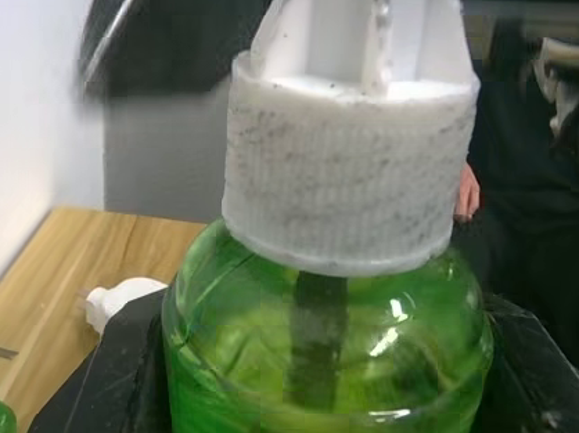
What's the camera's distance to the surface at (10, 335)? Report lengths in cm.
38.6 cm.

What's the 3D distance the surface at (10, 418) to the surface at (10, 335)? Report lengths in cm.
10.8 cm.

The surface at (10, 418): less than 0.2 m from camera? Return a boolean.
False

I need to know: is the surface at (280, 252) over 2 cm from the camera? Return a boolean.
True

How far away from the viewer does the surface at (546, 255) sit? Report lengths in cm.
89.8 cm.

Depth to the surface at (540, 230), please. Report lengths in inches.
35.3 in.

